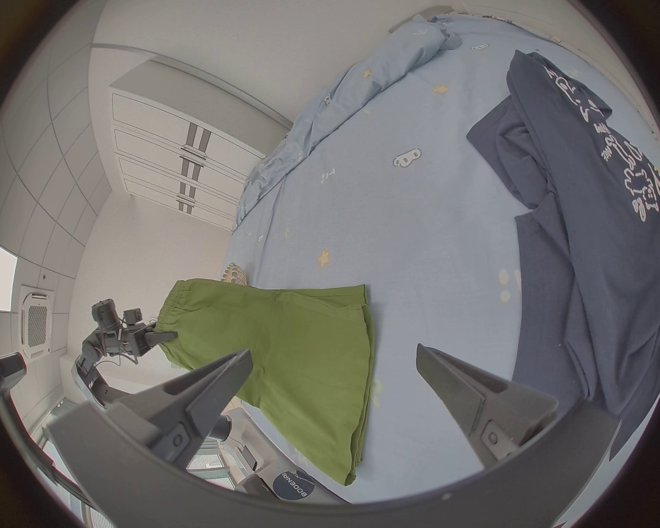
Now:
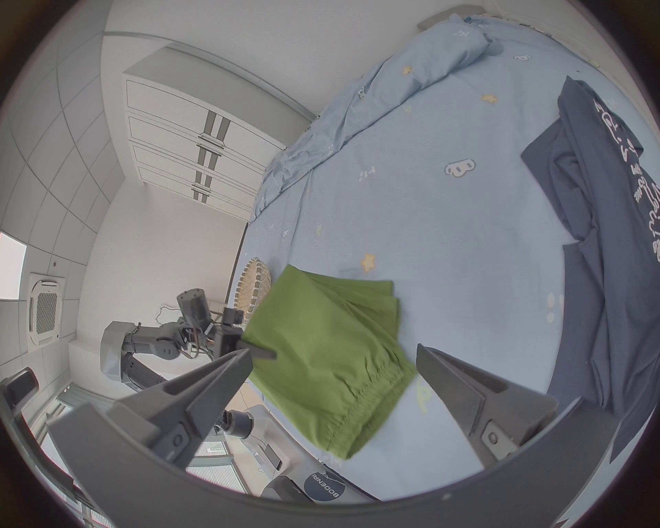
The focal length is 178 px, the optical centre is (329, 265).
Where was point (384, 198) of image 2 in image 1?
[340, 196]
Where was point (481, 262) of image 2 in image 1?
[424, 244]
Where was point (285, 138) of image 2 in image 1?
[264, 147]
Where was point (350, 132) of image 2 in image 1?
[317, 138]
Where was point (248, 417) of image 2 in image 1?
[227, 420]
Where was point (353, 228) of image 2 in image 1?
[313, 227]
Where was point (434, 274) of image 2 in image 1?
[380, 262]
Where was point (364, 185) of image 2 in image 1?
[325, 186]
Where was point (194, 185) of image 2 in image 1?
[178, 196]
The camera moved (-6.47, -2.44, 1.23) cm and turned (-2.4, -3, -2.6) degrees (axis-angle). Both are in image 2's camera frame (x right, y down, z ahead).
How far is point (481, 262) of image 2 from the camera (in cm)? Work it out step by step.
Same point in image 1: (424, 244)
Lens distortion: too large to triangulate
Depth ≈ 18.9 cm
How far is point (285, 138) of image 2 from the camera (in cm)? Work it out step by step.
Same point in image 1: (264, 147)
Lens distortion: too large to triangulate
Depth ≈ 118.2 cm
